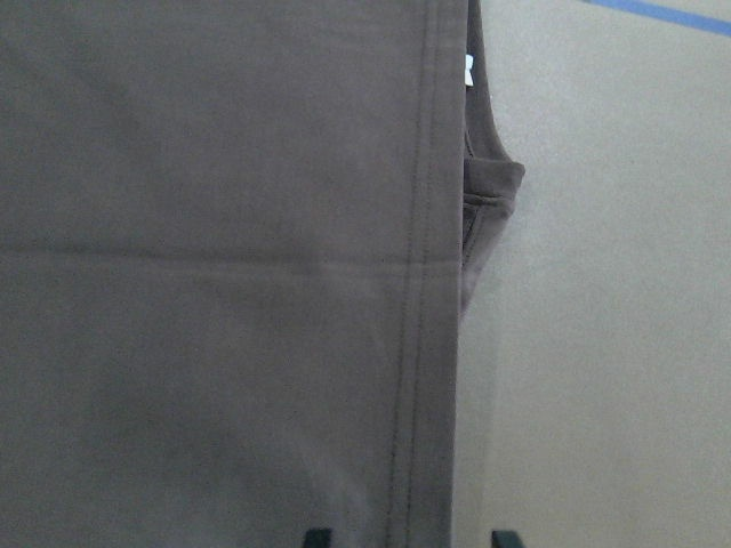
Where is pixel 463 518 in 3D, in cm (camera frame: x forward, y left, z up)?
(18.8, -3.4, -8.8)

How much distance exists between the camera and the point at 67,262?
0.684 ft

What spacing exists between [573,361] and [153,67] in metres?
0.228

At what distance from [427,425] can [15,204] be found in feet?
0.612

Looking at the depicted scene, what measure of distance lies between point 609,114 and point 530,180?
0.060m

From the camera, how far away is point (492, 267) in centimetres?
22.5

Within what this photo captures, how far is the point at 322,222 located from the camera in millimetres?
224

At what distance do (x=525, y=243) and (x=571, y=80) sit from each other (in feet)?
0.323

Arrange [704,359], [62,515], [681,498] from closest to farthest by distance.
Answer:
[62,515], [681,498], [704,359]

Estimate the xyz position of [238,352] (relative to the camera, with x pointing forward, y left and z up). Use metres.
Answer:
(0.195, 0.048, -0.030)

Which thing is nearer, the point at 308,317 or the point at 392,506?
the point at 392,506

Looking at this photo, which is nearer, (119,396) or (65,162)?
(119,396)

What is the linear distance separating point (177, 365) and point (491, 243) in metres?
0.137

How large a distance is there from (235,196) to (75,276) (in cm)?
7.0

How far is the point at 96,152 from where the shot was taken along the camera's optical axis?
22.7cm

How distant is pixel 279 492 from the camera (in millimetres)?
177

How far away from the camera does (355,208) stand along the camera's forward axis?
0.228m

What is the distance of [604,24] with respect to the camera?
28.4cm

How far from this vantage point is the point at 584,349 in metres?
0.215

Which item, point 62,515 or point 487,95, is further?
point 487,95

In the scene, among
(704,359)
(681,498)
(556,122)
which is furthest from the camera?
(556,122)

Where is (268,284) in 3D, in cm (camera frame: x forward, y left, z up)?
(20.8, 3.9, -0.5)

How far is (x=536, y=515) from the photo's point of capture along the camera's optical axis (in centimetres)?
19.1
